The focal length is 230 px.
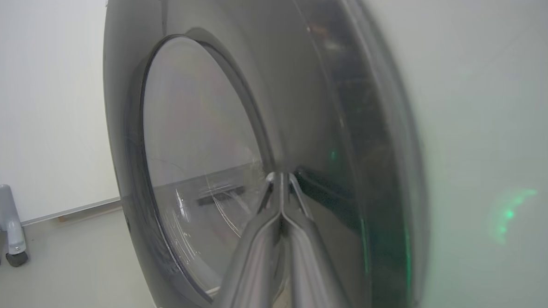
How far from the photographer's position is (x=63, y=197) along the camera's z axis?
0.983 metres

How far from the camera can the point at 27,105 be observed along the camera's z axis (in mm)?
849

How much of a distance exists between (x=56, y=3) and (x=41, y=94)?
1.169 ft

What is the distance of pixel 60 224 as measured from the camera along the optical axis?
35.88 inches

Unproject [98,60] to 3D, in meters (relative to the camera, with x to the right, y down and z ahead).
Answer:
(-0.751, -0.401, 0.960)

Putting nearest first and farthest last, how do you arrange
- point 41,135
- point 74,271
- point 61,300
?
1. point 61,300
2. point 74,271
3. point 41,135

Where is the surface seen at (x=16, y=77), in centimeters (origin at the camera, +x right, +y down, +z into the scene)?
(-97.6, -29.0, 81.2)

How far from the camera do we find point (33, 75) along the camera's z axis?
842 millimetres

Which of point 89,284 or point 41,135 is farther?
point 41,135

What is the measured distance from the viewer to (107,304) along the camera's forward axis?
0.574 m

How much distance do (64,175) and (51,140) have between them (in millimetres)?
158

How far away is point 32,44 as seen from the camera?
822 millimetres

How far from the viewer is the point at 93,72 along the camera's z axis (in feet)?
3.145

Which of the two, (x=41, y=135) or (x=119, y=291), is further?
(x=41, y=135)

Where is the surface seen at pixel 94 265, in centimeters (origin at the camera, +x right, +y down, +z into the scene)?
(-57.2, 35.6, 70.3)

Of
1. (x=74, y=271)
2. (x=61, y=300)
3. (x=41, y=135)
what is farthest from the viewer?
(x=41, y=135)

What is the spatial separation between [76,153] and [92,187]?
0.172 meters

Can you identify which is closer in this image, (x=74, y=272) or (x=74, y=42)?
(x=74, y=272)

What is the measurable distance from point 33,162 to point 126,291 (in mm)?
731

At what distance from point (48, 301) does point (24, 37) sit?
0.928 m

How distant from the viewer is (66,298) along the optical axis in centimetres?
57.6

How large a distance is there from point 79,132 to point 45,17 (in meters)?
0.453

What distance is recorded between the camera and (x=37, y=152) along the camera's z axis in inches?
35.30
